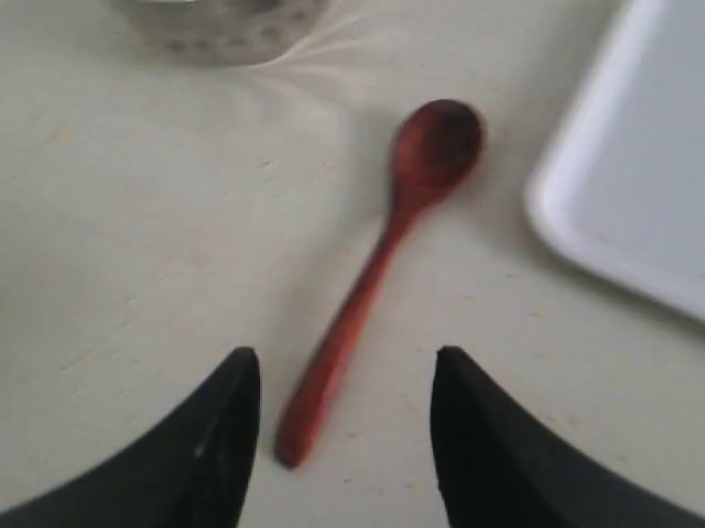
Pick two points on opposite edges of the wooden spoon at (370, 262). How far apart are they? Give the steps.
True size ≈ 16.6 cm
Edges: (283, 414), (462, 104)
Apparent size = √((462 - 283)² + (414 - 104)²) = 358 px
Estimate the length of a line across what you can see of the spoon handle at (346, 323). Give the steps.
True size ≈ 11.3 cm
Edges: (283, 463), (397, 214)
Apparent size = √((397 - 283)² + (463 - 214)²) = 274 px
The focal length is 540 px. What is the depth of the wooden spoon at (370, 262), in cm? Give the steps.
Depth = focal length × true size / apparent size = 540 × 16.6 / 358 = 25.0 cm
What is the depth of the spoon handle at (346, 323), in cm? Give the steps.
Depth = focal length × true size / apparent size = 540 × 11.3 / 274 = 22.3 cm
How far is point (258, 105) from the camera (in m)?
0.31
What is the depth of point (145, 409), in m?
0.22
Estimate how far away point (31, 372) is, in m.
0.24
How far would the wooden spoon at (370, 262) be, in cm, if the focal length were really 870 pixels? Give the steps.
Depth = focal length × true size / apparent size = 870 × 16.6 / 358 = 40.3 cm
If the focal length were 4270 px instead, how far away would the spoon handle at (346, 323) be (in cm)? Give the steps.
Depth = focal length × true size / apparent size = 4270 × 11.3 / 274 = 176.1 cm
